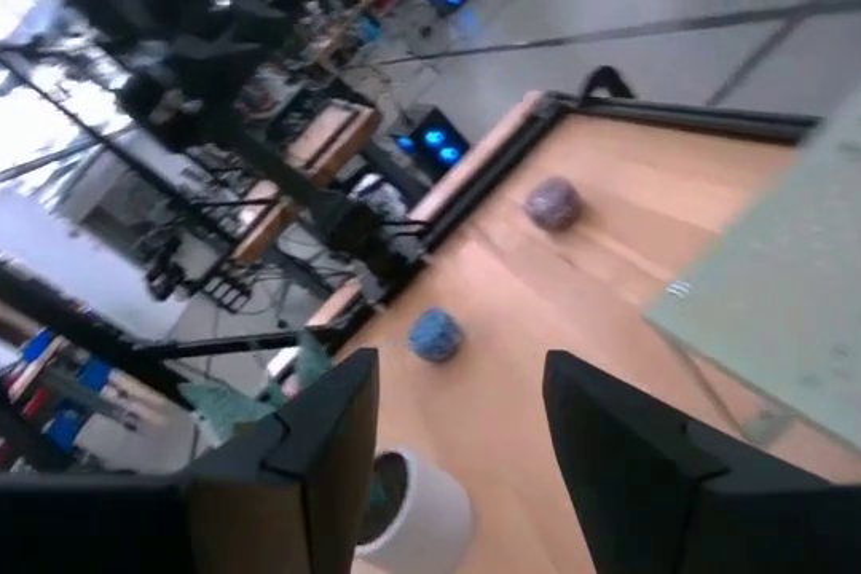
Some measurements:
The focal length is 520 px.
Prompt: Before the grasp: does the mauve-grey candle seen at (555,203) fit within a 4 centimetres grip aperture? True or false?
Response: false

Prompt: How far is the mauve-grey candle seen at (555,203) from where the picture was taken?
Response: Depth: 58.9 centimetres.

